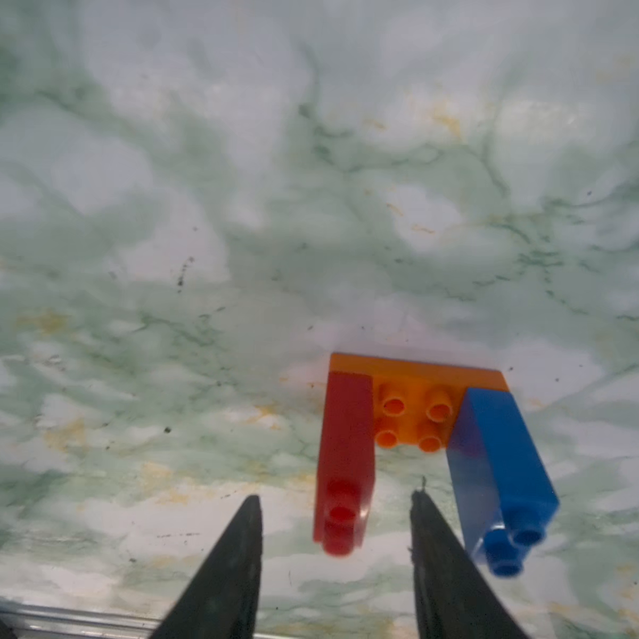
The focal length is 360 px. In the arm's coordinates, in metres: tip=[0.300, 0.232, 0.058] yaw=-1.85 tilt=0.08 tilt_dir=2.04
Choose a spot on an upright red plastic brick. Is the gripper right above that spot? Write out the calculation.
Upright red plastic brick: at (344, 443)
Going straight down, the gripper lands at: (345, 515)
Gap right in the picture ≈ 0.000 m
Gap up in the picture ≈ 0.010 m
Picture right, in the arm's axes = (cos(yaw), sin(yaw)) = (cos(-1.85), sin(-1.85)) = (-0.276, -0.961)
Picture up, in the arm's axes = (-sin(yaw), cos(yaw)) = (0.961, -0.276)
Move = gap right × picture right + gap up × picture up = 0.000 × (-0.276, -0.961) + 0.010 × (0.961, -0.276) = (0.010, -0.003) m
New position = tip + move = (0.300, 0.232) + (0.010, -0.003) = (0.310, 0.229) m
Distance to move = √(0.010² + (-0.003)²) = 0.010 m
Lined up (within 0.02 m)? 0.010 < 0.02, so yes
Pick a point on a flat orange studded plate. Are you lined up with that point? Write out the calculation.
Flat orange studded plate: at (414, 371)
Going straight down, the gripper lands at: (345, 515)
Gap right in the picture ≈ 0.023 m
Gap up in the picture ≈ 0.013 m
Picture right, in the arm's axes = (cos(yaw), sin(yaw)) = (cos(-1.85), sin(-1.85)) = (-0.276, -0.961)
Picture up, in the arm's axes = (-sin(yaw), cos(yaw)) = (0.961, -0.276)
Move = gap right × picture right + gap up × picture up = 0.023 × (-0.276, -0.961) + 0.013 × (0.961, -0.276) = (0.006, -0.026) m
New position = tip + move = (0.300, 0.232) + (0.006, -0.026) = (0.306, 0.206) m
Distance to move = √(0.006² + (-0.026)²) = 0.027 m
Lined up (within 0.02 m)? 0.027 ≥ 0.02, so no
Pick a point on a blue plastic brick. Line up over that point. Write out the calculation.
Blue plastic brick: at (499, 459)
Going straight down, the gripper lands at: (345, 515)
Gap right in the picture ≈ 0.042 m
Gap up in the picture ≈ 0.009 m
Picture right, in the arm's axes = (cos(yaw), sin(yaw)) = (cos(-1.85), sin(-1.85)) = (-0.276, -0.961)
Picture up, in the arm's axes = (-sin(yaw), cos(yaw)) = (0.961, -0.276)
Move = gap right × picture right + gap up × picture up = 0.042 × (-0.276, -0.961) + 0.009 × (0.961, -0.276) = (-0.003, -0.043) m
New position = tip + move = (0.300, 0.232) + (-0.003, -0.043) = (0.297, 0.189) m
Distance to move = √((-0.003)² + (-0.043)²) = 0.043 m
Already lined up (within 0.02 m)? 0.043 ≥ 0.02, so no
